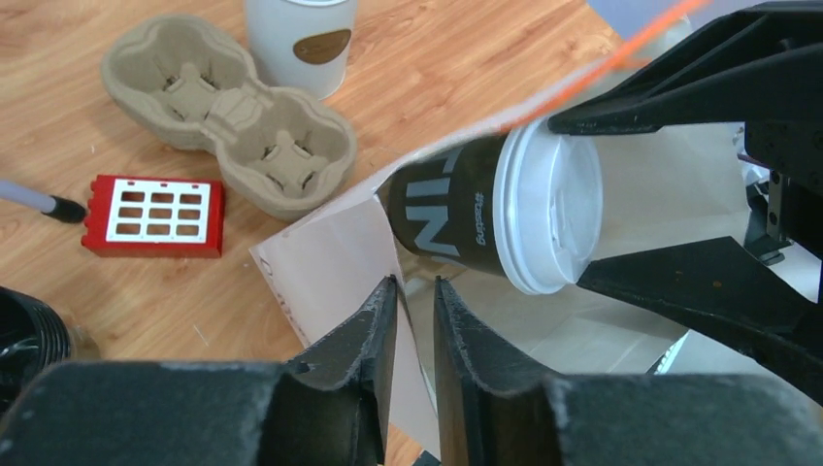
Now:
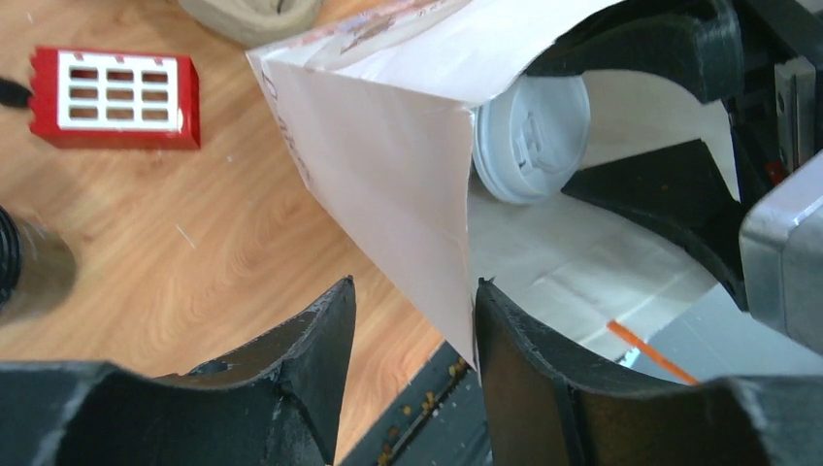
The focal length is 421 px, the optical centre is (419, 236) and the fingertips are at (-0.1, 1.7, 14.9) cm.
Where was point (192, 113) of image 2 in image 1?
[218, 228]
